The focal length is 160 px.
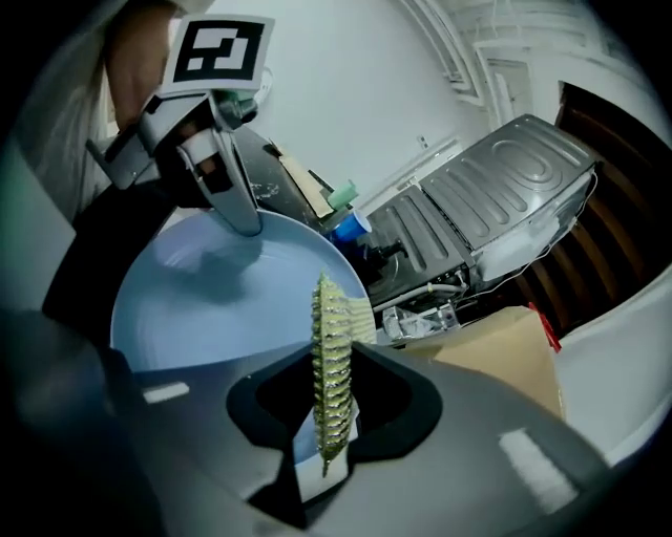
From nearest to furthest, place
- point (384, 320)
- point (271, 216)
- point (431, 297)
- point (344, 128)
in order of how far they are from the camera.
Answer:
1. point (271, 216)
2. point (384, 320)
3. point (431, 297)
4. point (344, 128)

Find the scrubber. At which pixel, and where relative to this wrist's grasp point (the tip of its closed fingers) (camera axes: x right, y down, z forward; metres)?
[332,367], offset (0.003, 0.001, -0.034)

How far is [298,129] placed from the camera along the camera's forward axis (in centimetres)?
145.7

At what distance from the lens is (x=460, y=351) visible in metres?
0.217

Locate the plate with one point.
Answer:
(200, 305)

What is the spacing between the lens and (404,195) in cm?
75.4

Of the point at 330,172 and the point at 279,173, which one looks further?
the point at 330,172

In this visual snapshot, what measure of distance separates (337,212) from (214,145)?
436 mm

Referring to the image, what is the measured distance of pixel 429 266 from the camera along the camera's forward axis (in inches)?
21.92

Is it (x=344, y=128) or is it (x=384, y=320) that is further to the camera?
(x=344, y=128)

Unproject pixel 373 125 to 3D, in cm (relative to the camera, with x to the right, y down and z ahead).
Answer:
(39.4, -163.6, 150.8)

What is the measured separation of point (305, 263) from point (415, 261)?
1.797 feet

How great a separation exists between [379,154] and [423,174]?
78.5cm

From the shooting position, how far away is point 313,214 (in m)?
0.379

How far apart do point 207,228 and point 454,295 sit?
0.826 meters

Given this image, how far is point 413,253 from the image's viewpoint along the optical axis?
62.6 cm

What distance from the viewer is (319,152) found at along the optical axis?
5.657 ft

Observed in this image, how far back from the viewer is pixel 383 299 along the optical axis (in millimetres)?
644

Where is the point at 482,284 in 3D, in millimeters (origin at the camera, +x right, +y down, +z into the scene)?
(669, 102, 594)
